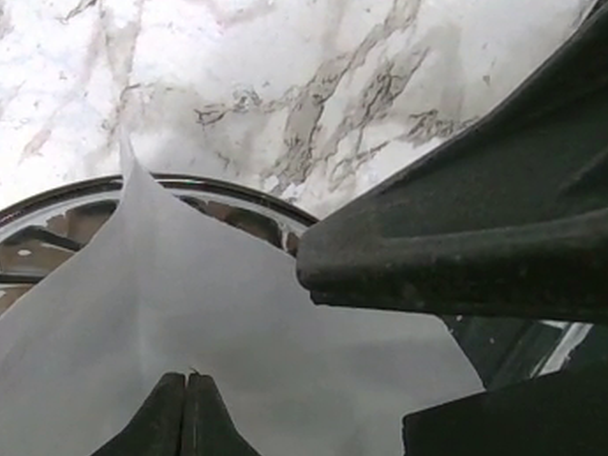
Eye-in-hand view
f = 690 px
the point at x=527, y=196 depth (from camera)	3 in
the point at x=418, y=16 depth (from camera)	13 in
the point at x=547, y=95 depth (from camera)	3 in
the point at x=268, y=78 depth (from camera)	12 in
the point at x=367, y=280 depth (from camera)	3 in
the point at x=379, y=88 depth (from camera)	13 in
